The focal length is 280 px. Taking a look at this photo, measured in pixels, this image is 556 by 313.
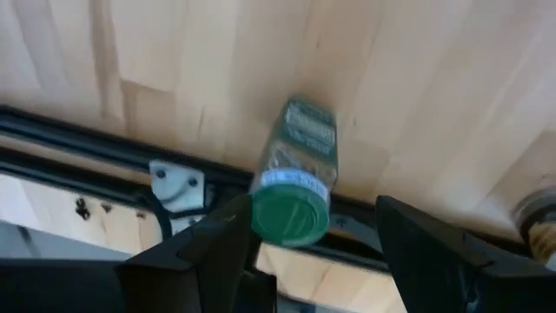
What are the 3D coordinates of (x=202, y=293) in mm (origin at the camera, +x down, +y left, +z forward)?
(30, 17, 62)

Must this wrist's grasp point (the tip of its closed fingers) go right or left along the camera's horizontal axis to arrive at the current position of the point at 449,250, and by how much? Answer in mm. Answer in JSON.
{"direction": "right", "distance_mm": 29}

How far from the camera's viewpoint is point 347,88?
214 mm

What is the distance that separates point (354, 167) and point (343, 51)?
3.98 inches

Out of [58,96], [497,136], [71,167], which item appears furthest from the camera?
[71,167]

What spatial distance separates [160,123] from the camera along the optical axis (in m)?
0.254

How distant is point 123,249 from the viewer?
1.231 feet

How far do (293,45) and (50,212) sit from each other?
0.364 meters

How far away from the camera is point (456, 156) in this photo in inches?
9.22

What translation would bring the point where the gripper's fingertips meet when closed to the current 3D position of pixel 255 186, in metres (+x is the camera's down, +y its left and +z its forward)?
(-0.005, 0.023, 0.036)

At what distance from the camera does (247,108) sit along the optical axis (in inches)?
9.22

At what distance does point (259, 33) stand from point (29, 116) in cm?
23.5

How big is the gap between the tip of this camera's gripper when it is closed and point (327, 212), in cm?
3.8

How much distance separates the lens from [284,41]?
0.659ft

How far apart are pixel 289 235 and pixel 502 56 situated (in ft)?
0.612

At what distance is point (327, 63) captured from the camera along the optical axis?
20.6 cm

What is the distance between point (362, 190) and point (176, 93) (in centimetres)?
18.8

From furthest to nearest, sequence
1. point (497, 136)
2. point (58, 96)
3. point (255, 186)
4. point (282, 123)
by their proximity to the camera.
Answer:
point (58, 96)
point (497, 136)
point (282, 123)
point (255, 186)

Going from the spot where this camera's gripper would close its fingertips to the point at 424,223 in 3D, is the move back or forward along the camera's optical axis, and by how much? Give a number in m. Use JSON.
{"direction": "back", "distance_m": 0.031}

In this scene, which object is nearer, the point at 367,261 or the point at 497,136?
the point at 497,136

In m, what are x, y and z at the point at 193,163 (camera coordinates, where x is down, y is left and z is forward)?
(0.003, 0.081, 0.260)

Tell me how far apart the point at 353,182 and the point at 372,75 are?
100mm

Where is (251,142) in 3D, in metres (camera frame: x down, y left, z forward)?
(-0.015, 0.026, 0.252)

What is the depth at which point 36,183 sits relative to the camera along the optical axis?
320 millimetres

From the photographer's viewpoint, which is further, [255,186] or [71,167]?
[71,167]

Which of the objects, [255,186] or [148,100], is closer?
[255,186]

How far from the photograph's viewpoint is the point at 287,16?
0.192 meters
